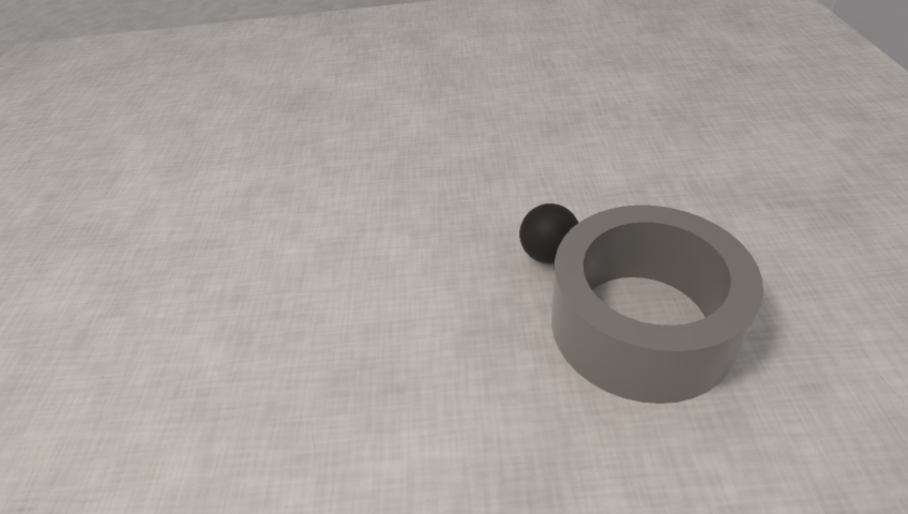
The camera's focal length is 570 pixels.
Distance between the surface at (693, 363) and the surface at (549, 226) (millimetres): 119 millimetres
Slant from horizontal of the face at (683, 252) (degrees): 90 degrees
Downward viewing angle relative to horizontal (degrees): 45 degrees
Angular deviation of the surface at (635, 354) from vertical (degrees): 0 degrees
